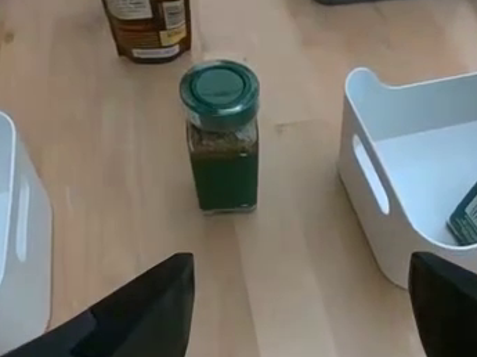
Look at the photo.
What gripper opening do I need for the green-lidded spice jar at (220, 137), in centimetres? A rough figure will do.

4 centimetres

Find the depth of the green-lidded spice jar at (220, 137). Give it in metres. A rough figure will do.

0.26 metres

